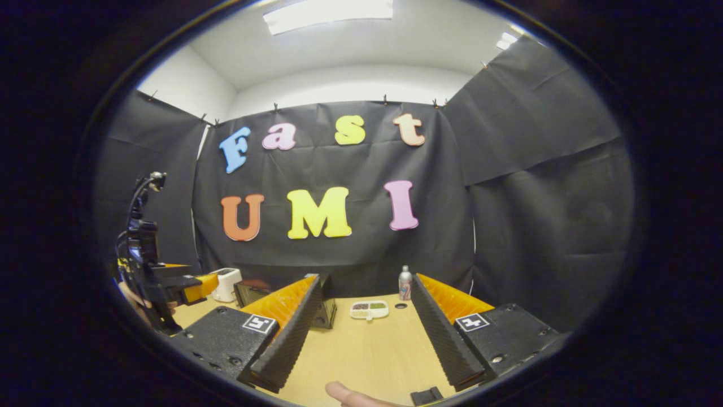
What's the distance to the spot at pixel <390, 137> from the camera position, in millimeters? approximately 1026 millimeters
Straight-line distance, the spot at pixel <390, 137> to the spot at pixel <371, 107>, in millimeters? approximately 314 millimeters
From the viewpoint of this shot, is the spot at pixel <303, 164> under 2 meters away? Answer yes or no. yes
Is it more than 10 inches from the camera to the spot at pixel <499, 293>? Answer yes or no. yes
